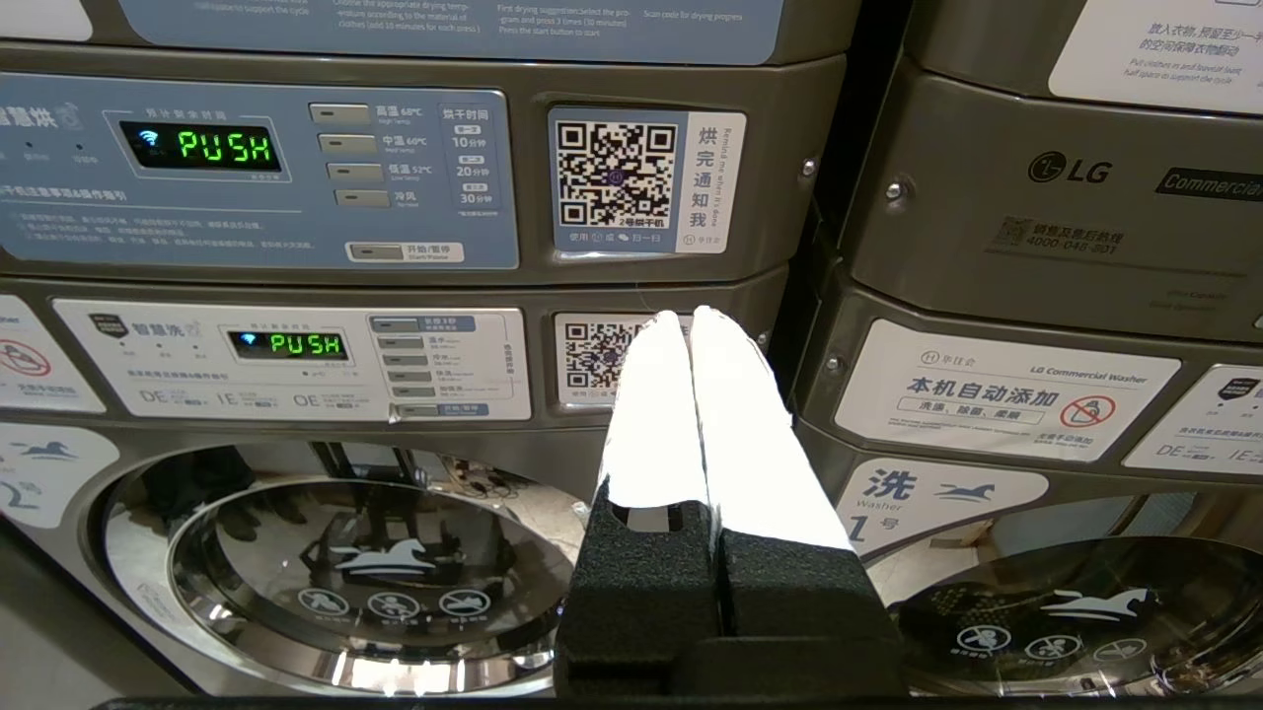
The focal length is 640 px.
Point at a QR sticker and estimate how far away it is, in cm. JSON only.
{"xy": [616, 156], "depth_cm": 33.0}
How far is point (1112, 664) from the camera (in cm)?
68.7
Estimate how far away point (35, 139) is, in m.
0.307
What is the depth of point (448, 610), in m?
0.684
